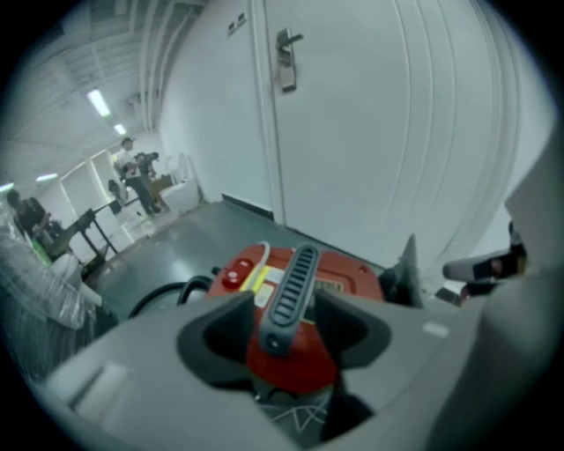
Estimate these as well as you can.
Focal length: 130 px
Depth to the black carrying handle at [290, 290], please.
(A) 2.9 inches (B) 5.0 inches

(B) 5.0 inches

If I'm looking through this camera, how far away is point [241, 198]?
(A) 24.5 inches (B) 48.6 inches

(B) 48.6 inches

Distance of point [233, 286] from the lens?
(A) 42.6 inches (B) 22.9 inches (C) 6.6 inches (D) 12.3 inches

(C) 6.6 inches

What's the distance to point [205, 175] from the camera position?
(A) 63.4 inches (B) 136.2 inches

(A) 63.4 inches

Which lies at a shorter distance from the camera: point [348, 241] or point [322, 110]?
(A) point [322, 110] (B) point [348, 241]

(A) point [322, 110]

